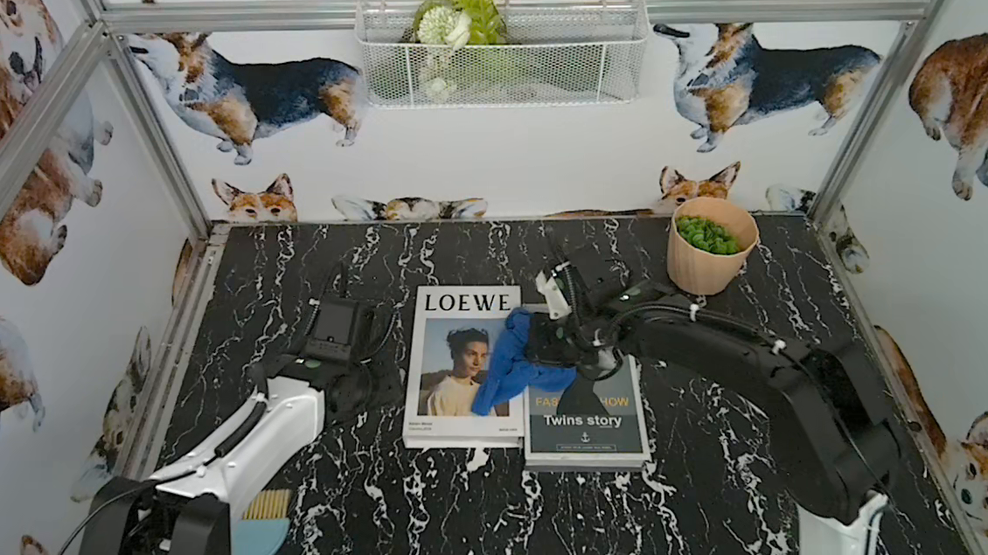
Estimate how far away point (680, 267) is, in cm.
108.7
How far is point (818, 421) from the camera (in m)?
0.520
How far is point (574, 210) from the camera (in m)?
1.279
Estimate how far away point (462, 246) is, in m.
1.206
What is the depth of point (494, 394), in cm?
92.5
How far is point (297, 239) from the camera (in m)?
1.224
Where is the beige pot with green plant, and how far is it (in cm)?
(711, 240), 105.3 cm
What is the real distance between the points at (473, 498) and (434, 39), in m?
0.622
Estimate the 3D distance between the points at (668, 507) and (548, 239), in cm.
52.6
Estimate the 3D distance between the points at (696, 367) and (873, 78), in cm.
72.9
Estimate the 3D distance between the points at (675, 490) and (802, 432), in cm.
42.7
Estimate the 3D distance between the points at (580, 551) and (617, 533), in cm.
5.6
